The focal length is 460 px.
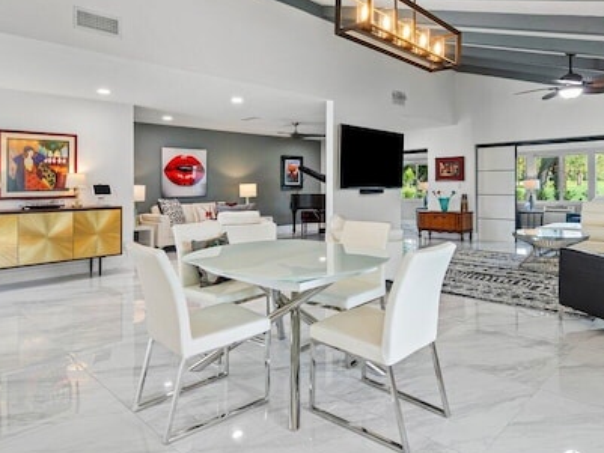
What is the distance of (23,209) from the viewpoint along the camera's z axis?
5.71 m

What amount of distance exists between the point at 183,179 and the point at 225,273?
296 inches

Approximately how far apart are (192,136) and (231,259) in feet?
24.5

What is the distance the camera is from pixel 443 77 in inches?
343

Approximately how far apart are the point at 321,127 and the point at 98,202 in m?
4.55

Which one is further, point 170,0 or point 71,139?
point 71,139

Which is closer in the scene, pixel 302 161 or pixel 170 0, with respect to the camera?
pixel 170 0

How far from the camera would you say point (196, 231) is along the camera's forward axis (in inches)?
133

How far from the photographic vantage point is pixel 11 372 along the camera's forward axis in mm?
3124

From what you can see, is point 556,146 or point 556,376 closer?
point 556,376

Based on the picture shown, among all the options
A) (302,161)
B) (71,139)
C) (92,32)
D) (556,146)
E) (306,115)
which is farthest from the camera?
(302,161)

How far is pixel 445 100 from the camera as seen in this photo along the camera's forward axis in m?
8.76

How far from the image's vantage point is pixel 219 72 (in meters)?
4.62

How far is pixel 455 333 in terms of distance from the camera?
3.59 m

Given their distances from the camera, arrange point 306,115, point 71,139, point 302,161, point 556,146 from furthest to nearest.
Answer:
point 302,161 > point 556,146 > point 306,115 > point 71,139

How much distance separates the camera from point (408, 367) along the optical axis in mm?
2960

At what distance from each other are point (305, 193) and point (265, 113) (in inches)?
169

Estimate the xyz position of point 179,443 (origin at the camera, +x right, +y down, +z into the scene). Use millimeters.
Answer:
(-542, 971, 2214)

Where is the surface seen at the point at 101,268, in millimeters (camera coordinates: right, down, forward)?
(-2717, 555, 6616)

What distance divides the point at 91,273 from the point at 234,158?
472cm

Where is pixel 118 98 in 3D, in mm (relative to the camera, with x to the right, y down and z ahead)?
(-2363, -1672, 6082)

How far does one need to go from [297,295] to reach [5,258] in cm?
432

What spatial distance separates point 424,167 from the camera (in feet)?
43.1
